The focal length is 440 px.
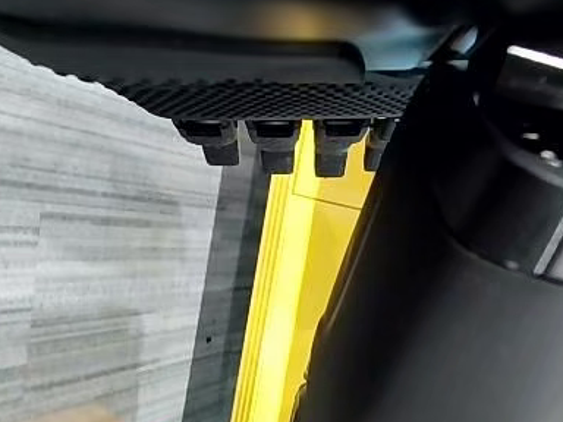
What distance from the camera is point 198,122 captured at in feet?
0.448

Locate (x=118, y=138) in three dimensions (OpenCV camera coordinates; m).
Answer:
(-0.261, -0.117, 0.735)

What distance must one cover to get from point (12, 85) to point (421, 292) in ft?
2.257

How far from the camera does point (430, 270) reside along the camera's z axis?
0.061 meters

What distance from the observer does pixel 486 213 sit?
0.055m

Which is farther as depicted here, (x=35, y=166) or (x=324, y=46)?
(x=35, y=166)

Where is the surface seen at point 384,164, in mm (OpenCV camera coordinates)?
(16, -7, 68)

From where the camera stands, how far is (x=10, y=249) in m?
0.646

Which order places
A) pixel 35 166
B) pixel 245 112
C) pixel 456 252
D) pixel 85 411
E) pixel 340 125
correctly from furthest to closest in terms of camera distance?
pixel 85 411
pixel 35 166
pixel 340 125
pixel 245 112
pixel 456 252

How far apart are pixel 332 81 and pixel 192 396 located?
0.997 m

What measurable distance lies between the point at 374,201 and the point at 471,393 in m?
0.034

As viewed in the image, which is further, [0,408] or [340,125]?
[0,408]

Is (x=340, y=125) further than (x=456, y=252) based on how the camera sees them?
Yes

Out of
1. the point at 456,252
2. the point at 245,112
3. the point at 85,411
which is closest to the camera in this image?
the point at 456,252

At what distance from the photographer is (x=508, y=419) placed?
0.069 m

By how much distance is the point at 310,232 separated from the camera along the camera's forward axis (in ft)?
2.756

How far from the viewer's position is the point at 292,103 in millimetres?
90

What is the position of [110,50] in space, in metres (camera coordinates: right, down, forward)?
(-0.024, -0.023, 0.065)

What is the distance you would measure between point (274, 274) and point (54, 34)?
2.428 ft

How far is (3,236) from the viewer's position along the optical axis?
2.088 feet

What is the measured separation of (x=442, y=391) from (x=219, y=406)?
1.055 m

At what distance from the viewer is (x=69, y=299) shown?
28.46 inches

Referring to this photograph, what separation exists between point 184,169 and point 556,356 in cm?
81.5
